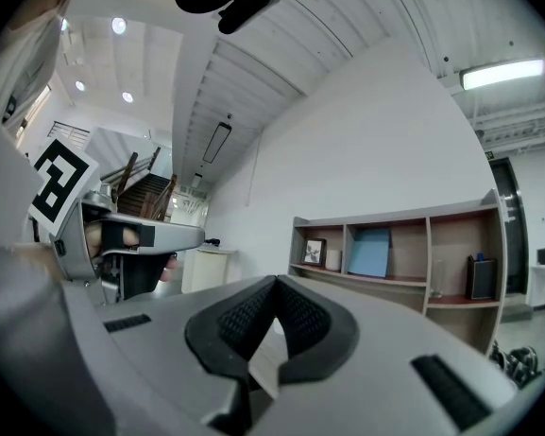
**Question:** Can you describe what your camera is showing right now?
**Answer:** I see a bright indoor space with white walls, a wooden shelf unit holding a few items, a staircase in the background, a second gripper-like device with a black-and-white marker on the left, and my own gripper in front.

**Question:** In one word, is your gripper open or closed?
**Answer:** Closed

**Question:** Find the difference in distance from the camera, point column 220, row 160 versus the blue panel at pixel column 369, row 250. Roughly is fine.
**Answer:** Roughly 8 ft.

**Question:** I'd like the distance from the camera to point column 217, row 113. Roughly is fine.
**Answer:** Roughly 6 ft.

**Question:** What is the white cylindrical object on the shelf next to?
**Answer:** It is next to a framed picture, between it and a flat blue item.

